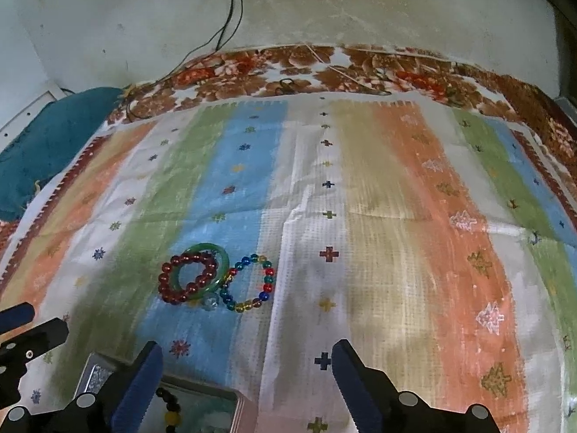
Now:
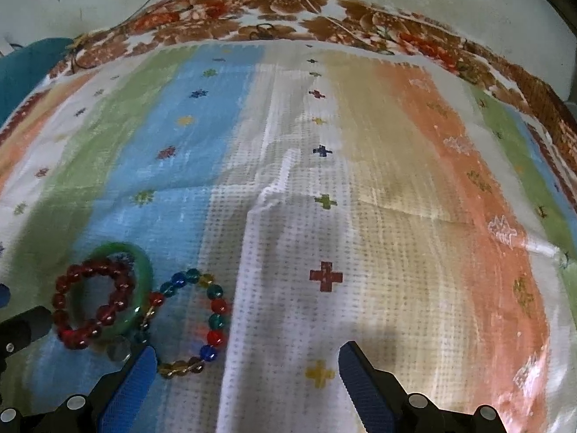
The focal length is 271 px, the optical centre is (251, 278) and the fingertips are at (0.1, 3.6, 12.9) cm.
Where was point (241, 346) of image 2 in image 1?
[282, 292]
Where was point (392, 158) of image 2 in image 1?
[375, 183]
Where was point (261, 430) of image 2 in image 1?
[294, 334]
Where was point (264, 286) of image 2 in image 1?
[294, 261]
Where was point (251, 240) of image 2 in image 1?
[286, 238]
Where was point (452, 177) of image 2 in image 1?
[421, 190]
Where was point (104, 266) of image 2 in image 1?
[196, 256]
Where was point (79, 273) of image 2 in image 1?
[179, 260]
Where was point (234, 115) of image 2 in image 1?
[271, 163]
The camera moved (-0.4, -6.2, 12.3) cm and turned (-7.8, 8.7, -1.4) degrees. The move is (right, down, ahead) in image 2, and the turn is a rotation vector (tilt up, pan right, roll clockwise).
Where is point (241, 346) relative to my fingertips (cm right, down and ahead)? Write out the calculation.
Match in image 1: (282, 292)
Lens distortion: small
Without the rotation = (282, 292) rotated by (7.8, -8.7, 1.4) degrees = (241, 255)
Parallax in y = 255 - 346 = -91 px
Pixels from centre = 255 - 278 = -23 px
Depth = (focal length * move down - pixels from centre * move ahead) / parallax = (271 * (-6.2) - (-23) * 12.3) / (-91) = (-1680.2 - (-282.9)) / (-91) = -1397.3 / (-91) = 15.4 cm
Right of the camera = (x - centre x) * depth / focal length = (241 - 251) * 15.4 / 271 = -0.6 cm
Down from the camera = (y - centre y) * depth / focal length = (346 - 278) * 15.4 / 271 = 3.9 cm
From the fingertips = (right, down, depth) - fingertips = (-0.6, 3.9, 15.4) - (0.1, 3.6, 12.9) = (-0.7, 0.3, 2.5) cm
If I closed now, would that point be between the fingertips? no
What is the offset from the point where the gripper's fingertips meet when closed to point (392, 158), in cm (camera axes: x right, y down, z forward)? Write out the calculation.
Match in image 1: (375, 183)
Lens distortion: large, but it has little effect on this depth
Without the rotation = (375, 183) rotated by (7.8, -8.7, 1.4) degrees = (336, 149)
Parallax in x = 336 - 392 = -56 px
Pixels from centre = 336 - 251 = 85 px
Depth = (focal length * move right - pixels from centre * move ahead) / parallax = (271 * (-0.4) - 85 * 12.3) / (-56) = (-108.4 - 1045.5) / (-56) = -1153.9 / (-56) = 20.6 cm
Right of the camera ≈ 12.9 cm
Down from the camera ≈ -11.0 cm
From the fingertips = (right, down, depth) - fingertips = (12.9, -11.0, 20.6) - (0.1, 3.6, 12.9) = (12.8, -14.6, 7.7) cm
If I closed now, would that point be between the fingertips? no
